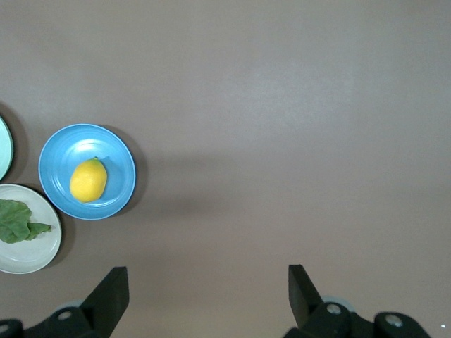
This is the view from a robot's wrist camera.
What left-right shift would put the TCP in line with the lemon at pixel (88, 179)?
It comes to 24.7 cm to the left.
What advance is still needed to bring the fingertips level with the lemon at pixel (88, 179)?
Approximately 35.1 cm.
